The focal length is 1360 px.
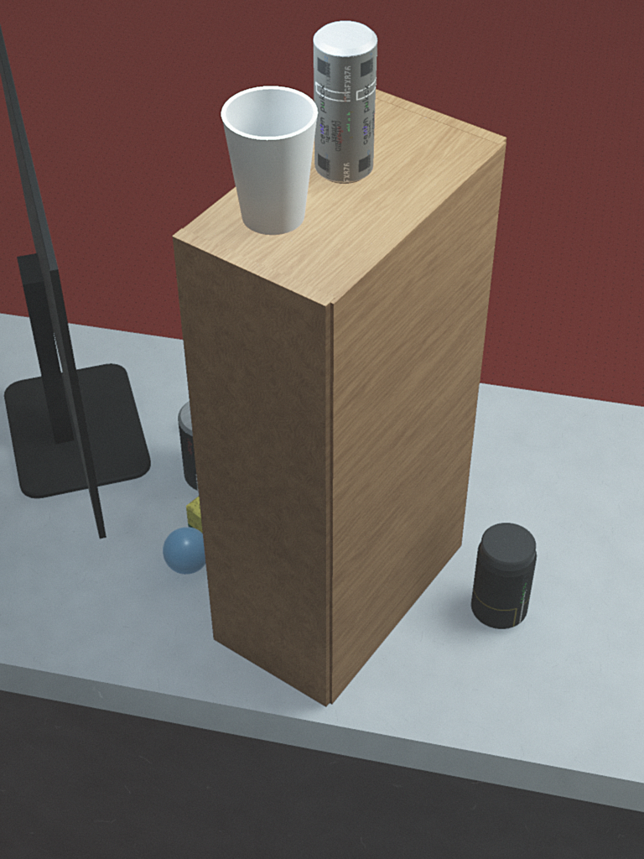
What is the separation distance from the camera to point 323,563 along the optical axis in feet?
4.392

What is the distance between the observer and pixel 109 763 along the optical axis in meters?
0.934

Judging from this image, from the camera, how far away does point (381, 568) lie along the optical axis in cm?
146.8

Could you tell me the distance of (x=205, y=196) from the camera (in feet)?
11.971

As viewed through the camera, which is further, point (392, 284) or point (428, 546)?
point (428, 546)

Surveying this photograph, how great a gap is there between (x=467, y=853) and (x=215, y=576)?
0.622m

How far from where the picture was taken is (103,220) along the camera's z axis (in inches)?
140.86

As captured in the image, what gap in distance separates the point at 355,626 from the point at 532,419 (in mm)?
492

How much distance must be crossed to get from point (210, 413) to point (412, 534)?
323 millimetres

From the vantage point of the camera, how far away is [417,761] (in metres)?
0.857

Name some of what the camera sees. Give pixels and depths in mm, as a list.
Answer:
- monitor (100, 384): 1868 mm
- jar (503, 575): 1515 mm

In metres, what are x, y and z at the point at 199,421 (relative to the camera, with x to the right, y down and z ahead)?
(-0.118, -0.008, 1.316)

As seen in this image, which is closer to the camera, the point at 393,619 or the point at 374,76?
the point at 374,76

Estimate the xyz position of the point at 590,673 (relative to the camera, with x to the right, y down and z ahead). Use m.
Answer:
(0.305, 0.277, 1.549)

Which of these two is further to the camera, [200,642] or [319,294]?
[200,642]

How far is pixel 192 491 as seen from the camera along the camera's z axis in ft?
5.719

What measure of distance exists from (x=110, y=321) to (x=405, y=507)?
1971 mm

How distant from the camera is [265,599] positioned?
1452 mm
